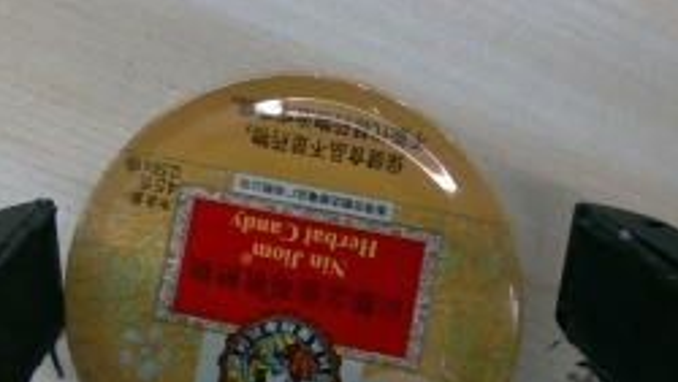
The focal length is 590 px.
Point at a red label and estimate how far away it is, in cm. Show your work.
Location: (269, 261)
Opposite edges: (186, 254), (415, 300)
Apparent size = √((415 - 186)² + (300 - 254)²) = 234 px
Actual size ≈ 3.4 cm
Distance from the camera = focal length × actual size / apparent size = 590 × 3.4 / 234 = 8.6 cm
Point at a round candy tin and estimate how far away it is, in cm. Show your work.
Location: (294, 285)
Opposite edges: (69, 296), (516, 296)
Apparent size = 516 - 69 = 447 px
Actual size ≈ 6.6 cm
Distance from the camera = focal length × actual size / apparent size = 590 × 6.6 / 447 = 8.7 cm
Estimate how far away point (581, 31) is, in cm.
11.6
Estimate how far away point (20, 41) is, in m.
0.12
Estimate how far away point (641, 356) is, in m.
0.07
